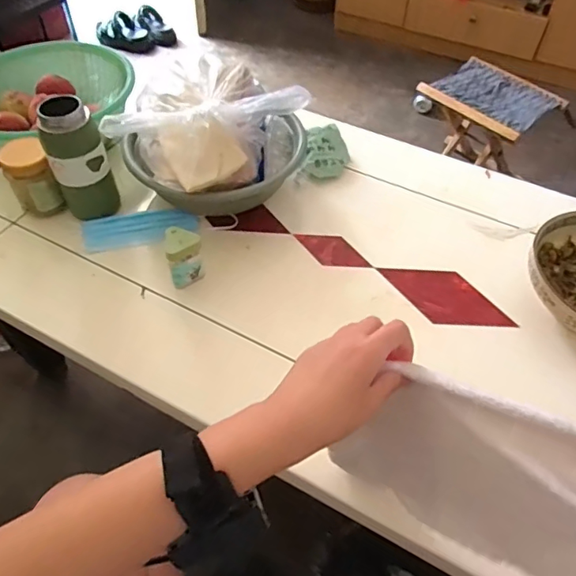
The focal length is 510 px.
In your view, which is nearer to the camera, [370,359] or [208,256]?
[370,359]

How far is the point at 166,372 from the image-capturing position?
2.288ft

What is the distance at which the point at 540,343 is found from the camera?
68.4cm

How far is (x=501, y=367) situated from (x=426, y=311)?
11.9 cm

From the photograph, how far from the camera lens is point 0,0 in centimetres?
159.0

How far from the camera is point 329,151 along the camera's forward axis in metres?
0.867

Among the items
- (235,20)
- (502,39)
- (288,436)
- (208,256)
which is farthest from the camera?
(235,20)

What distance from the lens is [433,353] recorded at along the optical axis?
2.232 feet

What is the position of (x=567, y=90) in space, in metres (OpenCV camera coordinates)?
(0.997, -0.705, 1.796)

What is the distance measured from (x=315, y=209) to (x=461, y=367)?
33.7 centimetres

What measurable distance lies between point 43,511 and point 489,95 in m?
1.360

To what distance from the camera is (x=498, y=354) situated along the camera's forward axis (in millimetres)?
680

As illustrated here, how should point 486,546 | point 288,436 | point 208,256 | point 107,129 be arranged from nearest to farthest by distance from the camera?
point 288,436 → point 486,546 → point 107,129 → point 208,256

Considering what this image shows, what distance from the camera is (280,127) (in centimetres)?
84.2

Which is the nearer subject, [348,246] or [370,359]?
[370,359]

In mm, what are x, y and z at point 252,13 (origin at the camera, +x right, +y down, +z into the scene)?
(-154, -1190, 2170)

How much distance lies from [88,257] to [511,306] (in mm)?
622

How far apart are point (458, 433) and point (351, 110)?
1.475 meters

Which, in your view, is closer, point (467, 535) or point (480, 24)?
point (467, 535)

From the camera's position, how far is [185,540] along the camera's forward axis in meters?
0.358

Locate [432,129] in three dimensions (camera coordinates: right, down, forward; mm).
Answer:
(473, -518, 1652)

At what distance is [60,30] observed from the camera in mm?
1844

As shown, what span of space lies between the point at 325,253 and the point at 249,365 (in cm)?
20.6
